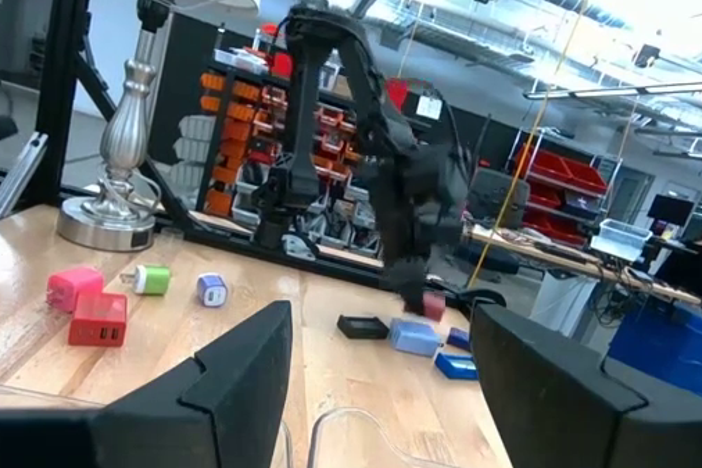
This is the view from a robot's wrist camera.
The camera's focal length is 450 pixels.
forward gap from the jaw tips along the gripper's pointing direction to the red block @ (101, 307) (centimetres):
26
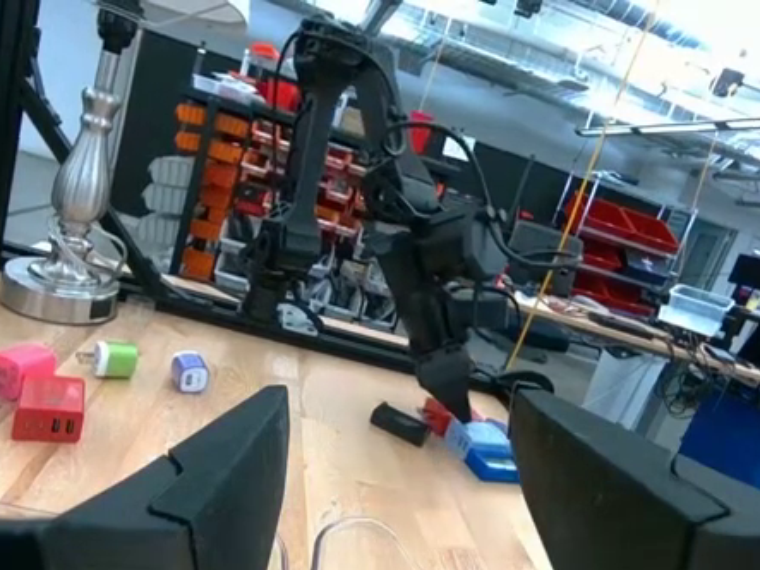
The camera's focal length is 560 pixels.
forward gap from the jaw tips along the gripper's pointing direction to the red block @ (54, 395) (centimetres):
25
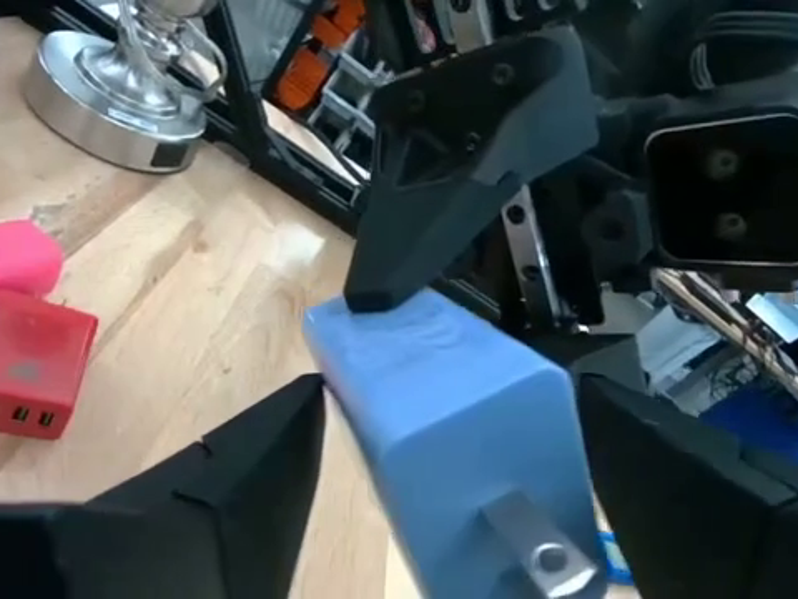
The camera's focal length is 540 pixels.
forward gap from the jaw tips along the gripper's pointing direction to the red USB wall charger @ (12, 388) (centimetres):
8
